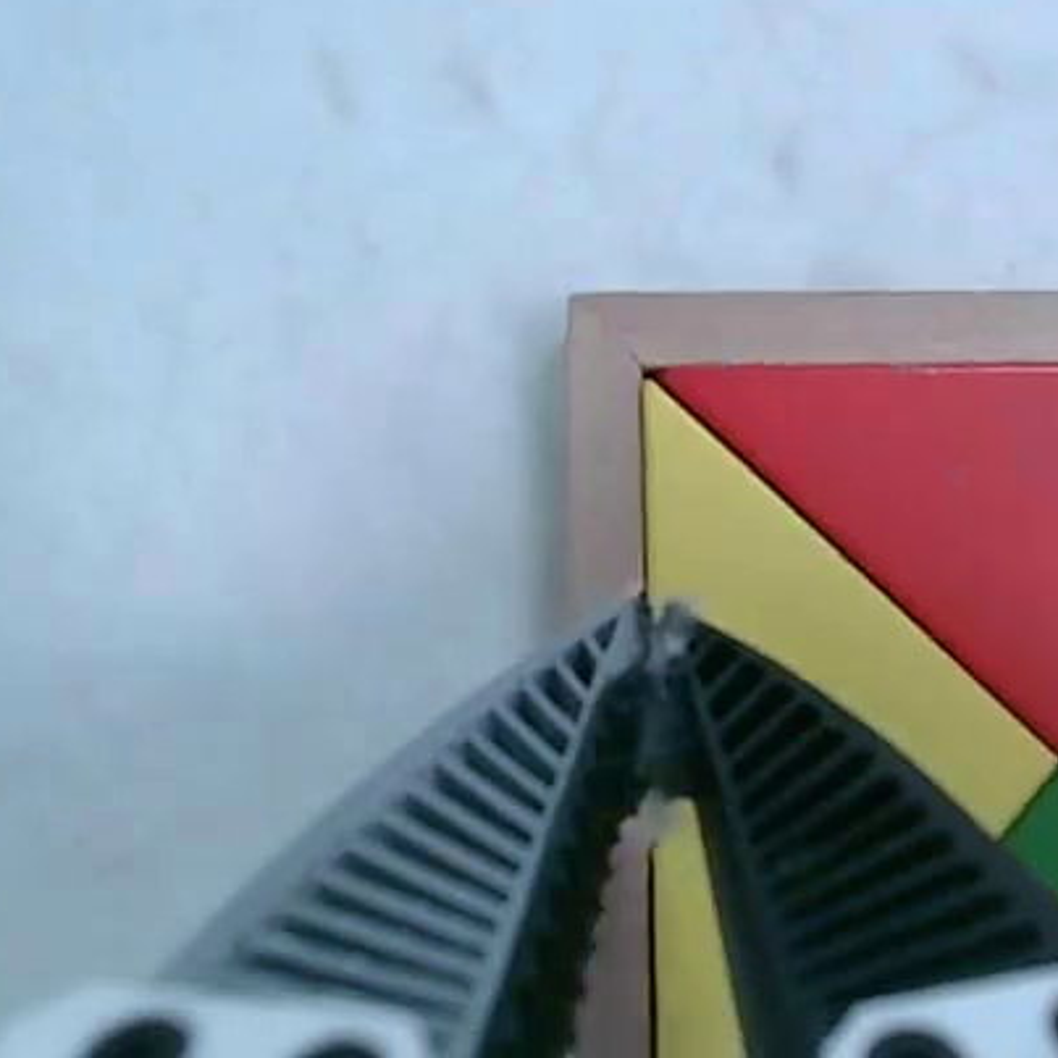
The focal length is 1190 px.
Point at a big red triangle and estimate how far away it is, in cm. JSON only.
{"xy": [1012, 510], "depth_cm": 13.9}
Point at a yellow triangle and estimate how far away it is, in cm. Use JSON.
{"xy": [802, 615], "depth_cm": 13.6}
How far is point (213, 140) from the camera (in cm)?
14.9
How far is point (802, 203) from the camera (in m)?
0.151
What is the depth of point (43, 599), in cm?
13.9
